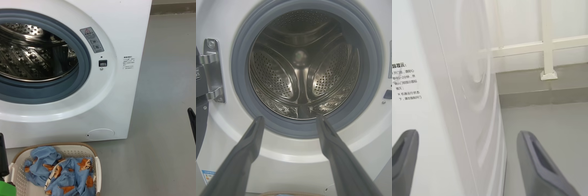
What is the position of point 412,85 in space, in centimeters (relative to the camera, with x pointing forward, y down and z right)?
(28.3, -1.5, -9.0)

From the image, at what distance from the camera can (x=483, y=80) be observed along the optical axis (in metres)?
0.548

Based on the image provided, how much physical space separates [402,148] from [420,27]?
19.5 centimetres

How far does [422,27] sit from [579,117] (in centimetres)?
88.5

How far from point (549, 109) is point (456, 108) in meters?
0.827

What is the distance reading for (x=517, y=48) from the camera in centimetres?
118.7

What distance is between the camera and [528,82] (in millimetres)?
1206

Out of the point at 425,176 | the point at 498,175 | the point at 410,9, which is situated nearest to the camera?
the point at 410,9

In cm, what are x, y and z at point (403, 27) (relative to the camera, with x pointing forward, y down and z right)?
(25.3, -7.2, -8.9)

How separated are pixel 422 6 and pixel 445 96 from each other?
0.340 ft

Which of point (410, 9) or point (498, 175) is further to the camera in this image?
point (498, 175)

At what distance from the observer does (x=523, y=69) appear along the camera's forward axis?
1.288 meters

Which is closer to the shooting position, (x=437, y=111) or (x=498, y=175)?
(x=437, y=111)

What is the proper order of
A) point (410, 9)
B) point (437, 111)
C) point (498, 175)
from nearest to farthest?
1. point (410, 9)
2. point (437, 111)
3. point (498, 175)

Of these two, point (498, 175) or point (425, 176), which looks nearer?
point (425, 176)

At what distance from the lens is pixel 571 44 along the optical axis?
1167 millimetres

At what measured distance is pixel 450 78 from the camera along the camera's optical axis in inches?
12.98

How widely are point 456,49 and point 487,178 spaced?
0.887 feet

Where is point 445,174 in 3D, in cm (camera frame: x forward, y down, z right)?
(34.2, 10.7, -6.4)

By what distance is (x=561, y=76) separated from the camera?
1212mm

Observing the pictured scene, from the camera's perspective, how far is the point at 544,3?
1.086 metres

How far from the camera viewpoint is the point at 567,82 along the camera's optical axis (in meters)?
1.152

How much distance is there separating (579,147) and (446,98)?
67.7cm
